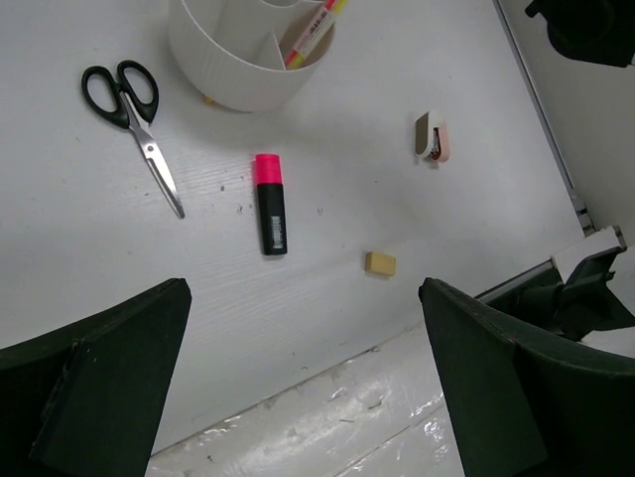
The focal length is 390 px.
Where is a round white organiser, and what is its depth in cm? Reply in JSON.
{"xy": [248, 34], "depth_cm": 34.3}
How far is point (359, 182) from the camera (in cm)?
46.2
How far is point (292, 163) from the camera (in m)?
0.428
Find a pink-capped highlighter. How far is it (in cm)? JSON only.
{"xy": [268, 168], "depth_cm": 39.7}
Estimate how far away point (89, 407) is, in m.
0.086
